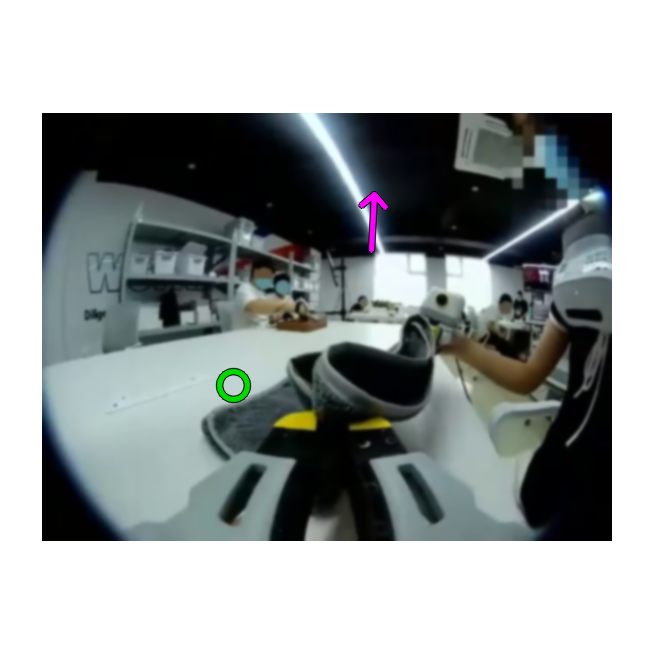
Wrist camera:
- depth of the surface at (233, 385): 0.4 meters
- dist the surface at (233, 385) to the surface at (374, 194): 3.7 meters
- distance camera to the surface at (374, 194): 2.8 meters
